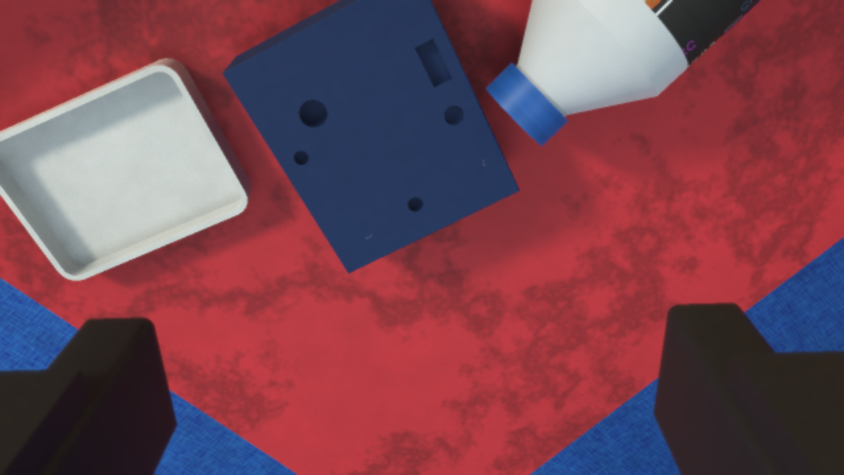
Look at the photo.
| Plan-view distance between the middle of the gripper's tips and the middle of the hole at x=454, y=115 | 2.6 centimetres |
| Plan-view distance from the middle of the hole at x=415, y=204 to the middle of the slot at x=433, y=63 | 5.4 centimetres |
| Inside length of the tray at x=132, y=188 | 8.2 centimetres |
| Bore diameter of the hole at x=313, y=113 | 1.0 centimetres |
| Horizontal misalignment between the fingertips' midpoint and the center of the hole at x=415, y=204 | 3.4 centimetres |
